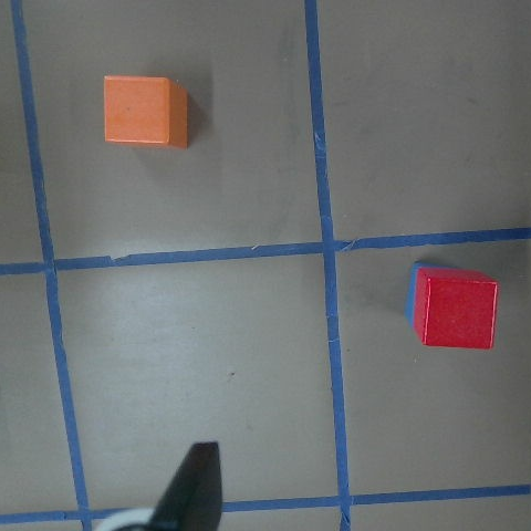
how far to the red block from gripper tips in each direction right by 70 millimetres, up by 6 millimetres and forward by 196 millimetres
